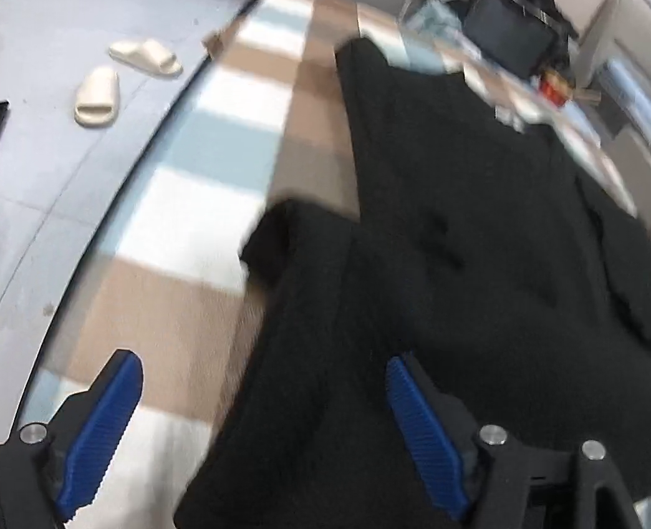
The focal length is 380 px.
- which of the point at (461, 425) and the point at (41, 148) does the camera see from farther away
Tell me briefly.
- That's the point at (41, 148).
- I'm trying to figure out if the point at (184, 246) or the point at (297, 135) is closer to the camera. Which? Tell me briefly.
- The closer one is the point at (184, 246).
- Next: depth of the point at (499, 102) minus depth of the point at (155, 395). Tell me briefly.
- By about 31.3 cm.
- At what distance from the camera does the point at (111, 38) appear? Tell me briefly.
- I'd say 100.1 cm.
